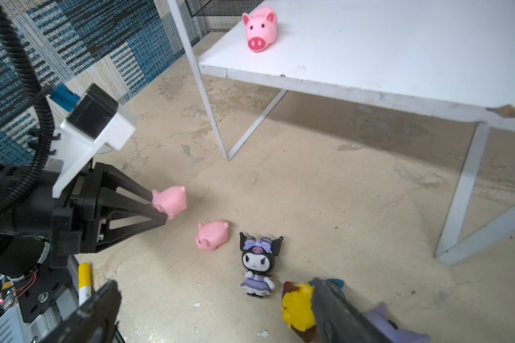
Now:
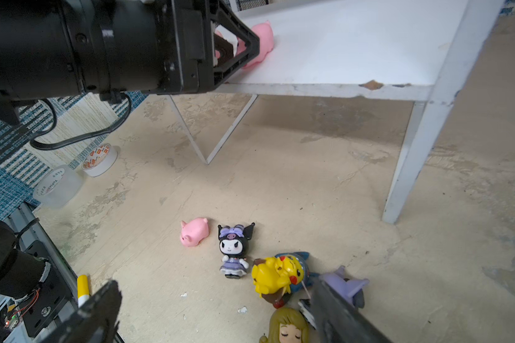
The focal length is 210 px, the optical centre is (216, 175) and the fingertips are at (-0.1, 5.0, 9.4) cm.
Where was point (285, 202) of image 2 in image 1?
[317, 217]
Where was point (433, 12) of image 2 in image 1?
out of view
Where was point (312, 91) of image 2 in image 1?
[406, 104]
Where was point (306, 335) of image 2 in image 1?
out of view
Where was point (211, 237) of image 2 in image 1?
[230, 243]
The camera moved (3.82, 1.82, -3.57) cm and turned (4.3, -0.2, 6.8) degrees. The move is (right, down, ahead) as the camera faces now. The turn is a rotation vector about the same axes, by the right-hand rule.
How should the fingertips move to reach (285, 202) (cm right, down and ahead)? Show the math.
Same point in image 1: (317, 217)
Lens distortion: small
Without the rotation = (317, 217) rotated by (-4.3, 0.2, -6.8) degrees = (325, 221)
Disparity in x = 325 - 285 = 40 px
Pixels from centre = 325 - 216 = 109 px
Depth = (focal length × move right - pixels from centre × move ahead) / disparity = (210 × 3.82 - 109 × (-3.57)) / 40 = (802.2 - (-389.13)) / 40 = 1191.33 / 40 = 29.8 cm
Right of the camera ≈ 9.8 cm
Down from the camera ≈ 3.5 cm
Offset = (right, down, depth) - fingertips = (9.8, 3.5, 29.8) - (-0.1, 5.0, 9.4) = (9.9, -1.5, 20.4) cm
Between the fingers? no
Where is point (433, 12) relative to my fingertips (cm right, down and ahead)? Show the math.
Same point in image 1: out of view, so can't triangulate
Estimated depth ≈ 16.9 cm
Right of the camera ≈ 17.6 cm
Down from the camera ≈ -12.3 cm
Offset = (right, down, depth) - fingertips = (17.6, -12.3, 16.9) - (-0.1, 5.0, 9.4) = (17.7, -17.3, 7.5) cm
Between the fingers? no
